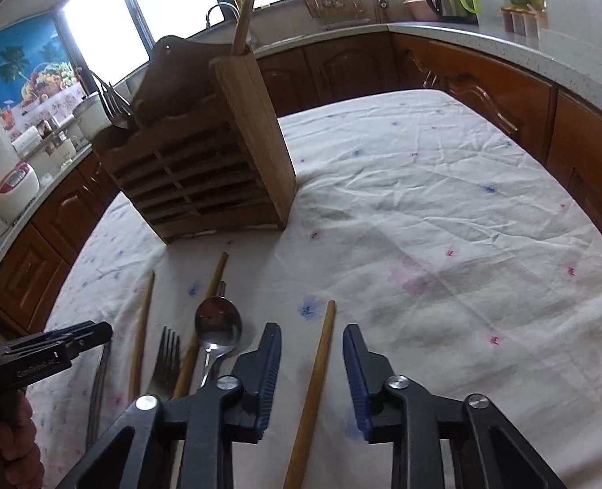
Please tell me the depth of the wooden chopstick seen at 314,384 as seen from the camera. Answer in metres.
Roughly 0.126 m.

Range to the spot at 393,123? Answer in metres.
Roughly 0.293 m.

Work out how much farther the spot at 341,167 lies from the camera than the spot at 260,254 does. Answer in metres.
Roughly 0.049 m.

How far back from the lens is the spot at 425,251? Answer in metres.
Roughly 0.160 m.

